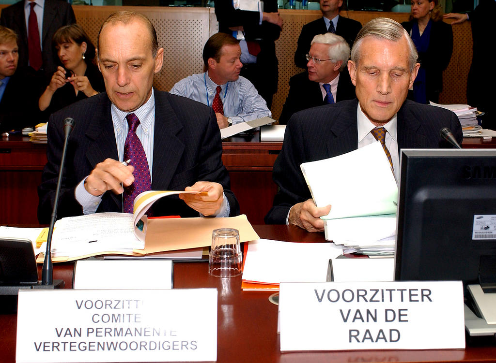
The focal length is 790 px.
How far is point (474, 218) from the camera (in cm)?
139.8
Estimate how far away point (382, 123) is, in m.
2.135
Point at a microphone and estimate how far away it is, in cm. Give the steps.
Position in the image: (47, 260)
Edges: (44, 283), (69, 117)
Span in pixels = sqrt((69 - 44)^2 + (283 - 117)^2) = 168 px
True span: about 32.3 cm
Depth = focal length * true span / span in pixels = 790 * 32.3 / 168 = 151.9 cm
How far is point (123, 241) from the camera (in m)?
1.711
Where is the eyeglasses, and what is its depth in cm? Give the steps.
Position in the image: (316, 59)
Edges: (305, 57), (333, 60)
Span in pixels = sqrt((333 - 305)^2 + (60 - 57)^2) = 28 px
True span: about 14.3 cm
Depth = focal length * true span / span in pixels = 790 * 14.3 / 28 = 403.5 cm
